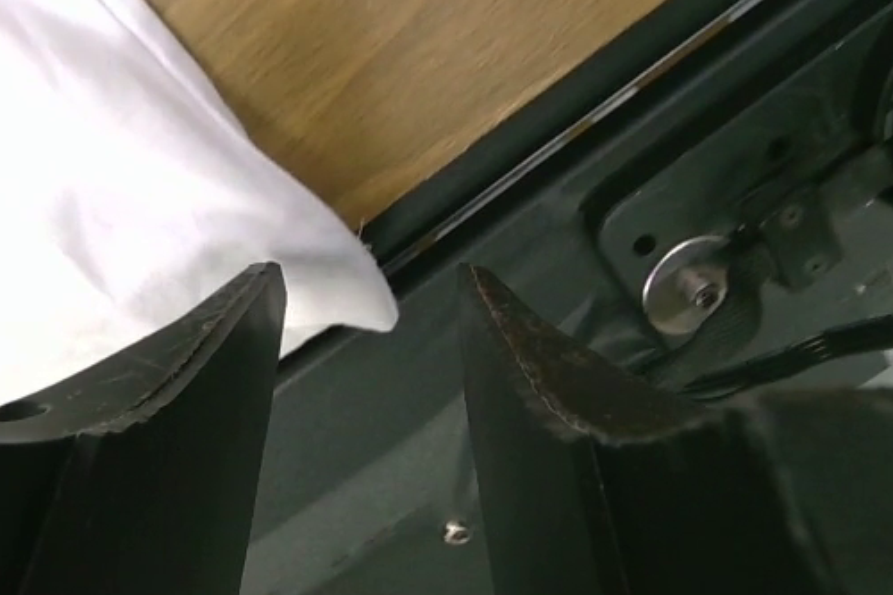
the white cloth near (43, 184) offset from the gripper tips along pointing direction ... 1.4cm
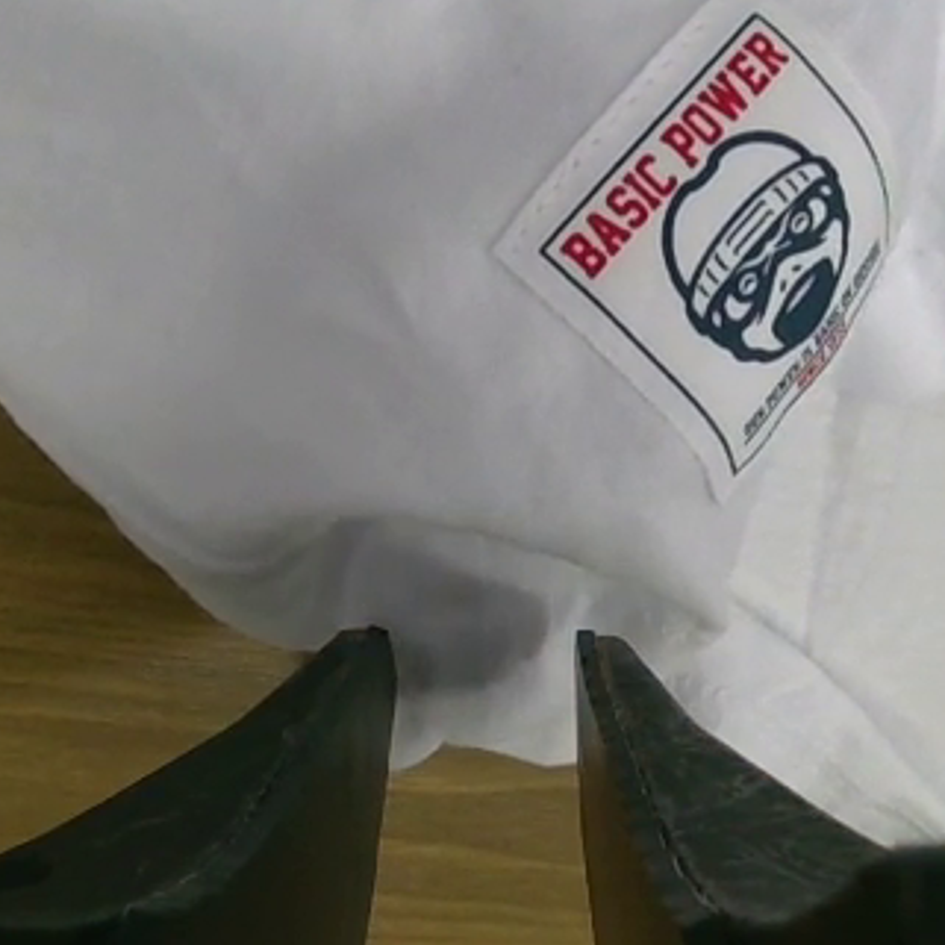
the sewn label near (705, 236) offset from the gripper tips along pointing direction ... 1.3cm
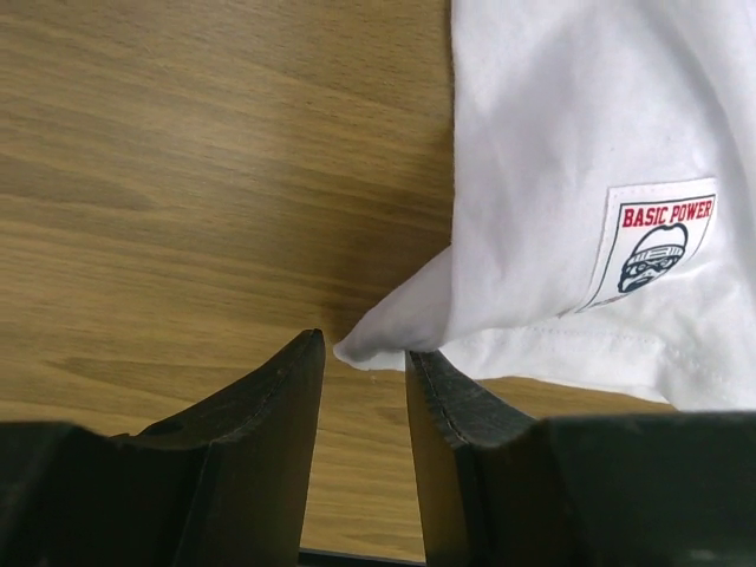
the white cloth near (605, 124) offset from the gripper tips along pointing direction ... 1.4cm
